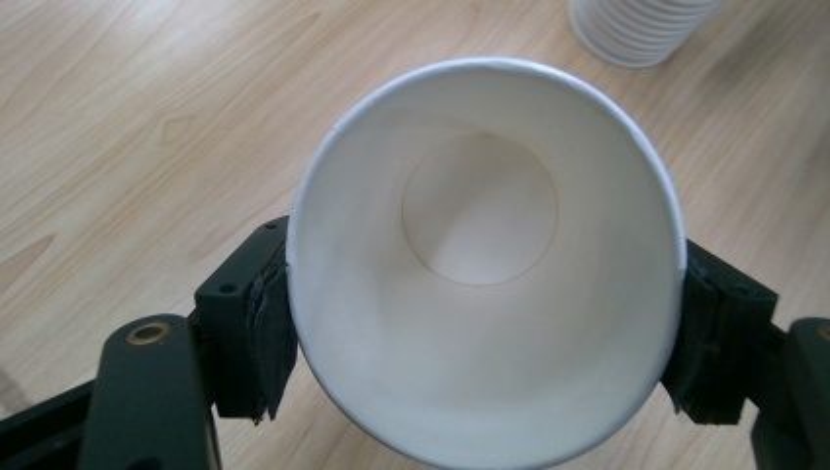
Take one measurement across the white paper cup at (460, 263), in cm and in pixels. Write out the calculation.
Actual span ≈ 7.3 cm
Opposite edges: (290, 263), (684, 263)
Apparent span = 684 − 290 = 394 px
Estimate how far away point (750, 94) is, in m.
0.261
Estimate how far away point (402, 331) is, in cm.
10.0
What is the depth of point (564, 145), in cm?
9.4
